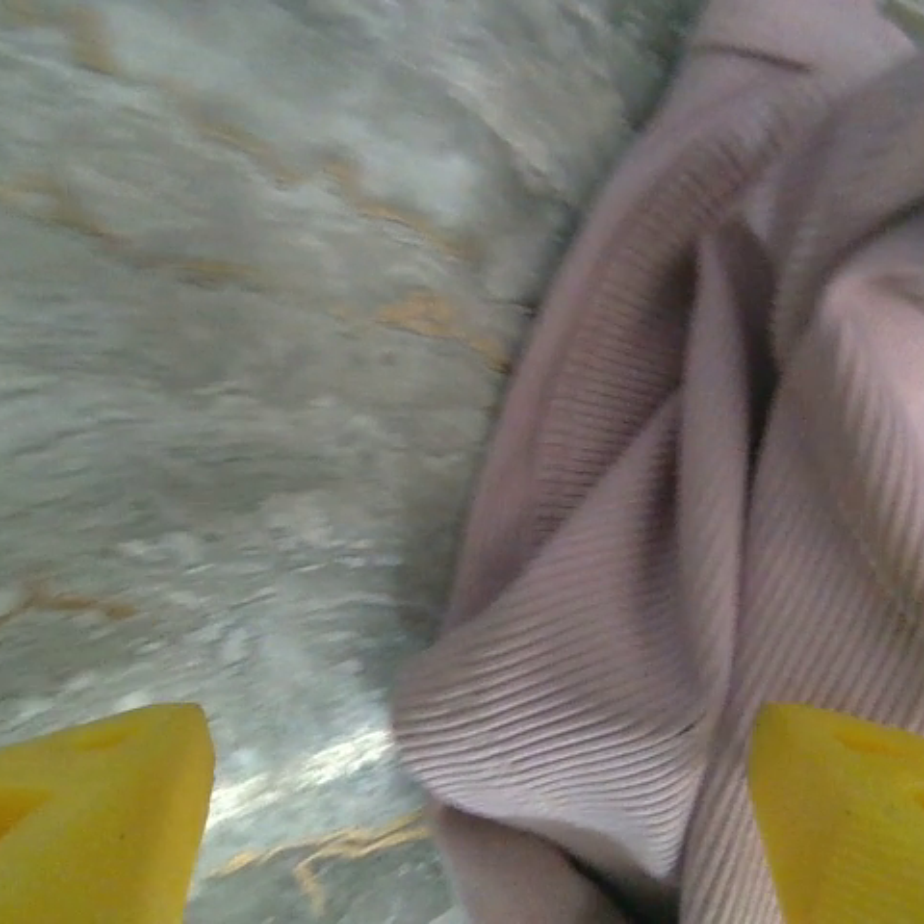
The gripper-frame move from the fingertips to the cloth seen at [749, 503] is 4 cm right, 2 cm up and 2 cm forward.
